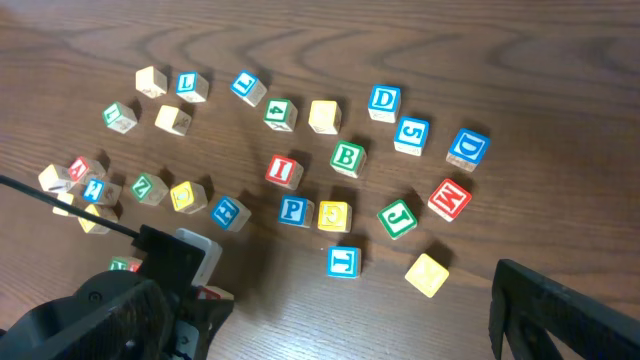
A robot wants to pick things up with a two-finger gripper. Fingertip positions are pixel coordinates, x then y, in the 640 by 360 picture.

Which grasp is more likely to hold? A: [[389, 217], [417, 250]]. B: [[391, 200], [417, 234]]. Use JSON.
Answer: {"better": "B", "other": "finger_hits_object"}

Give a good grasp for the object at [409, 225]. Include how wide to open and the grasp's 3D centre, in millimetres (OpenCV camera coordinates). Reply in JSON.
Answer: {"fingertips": [[378, 234], [419, 208]], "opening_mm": 51, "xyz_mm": [87, 46, 346]}

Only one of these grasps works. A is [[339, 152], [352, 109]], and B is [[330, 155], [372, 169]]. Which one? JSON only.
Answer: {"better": "B", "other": "finger_hits_object"}

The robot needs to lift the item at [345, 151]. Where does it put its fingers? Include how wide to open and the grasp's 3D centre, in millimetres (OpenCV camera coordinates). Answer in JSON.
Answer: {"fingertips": [[344, 191], [357, 133]], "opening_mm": 71, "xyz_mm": [39, -19, 377]}

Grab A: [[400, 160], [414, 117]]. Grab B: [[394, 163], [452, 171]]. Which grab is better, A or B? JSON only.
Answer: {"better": "A", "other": "misses"}

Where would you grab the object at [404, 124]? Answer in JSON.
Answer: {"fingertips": [[389, 134], [435, 145]]}

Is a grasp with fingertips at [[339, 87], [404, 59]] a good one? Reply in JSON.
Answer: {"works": false, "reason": "misses"}

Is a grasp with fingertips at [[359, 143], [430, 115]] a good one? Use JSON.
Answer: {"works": false, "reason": "slips"}

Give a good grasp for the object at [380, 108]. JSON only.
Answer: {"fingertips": [[364, 104], [409, 112]]}

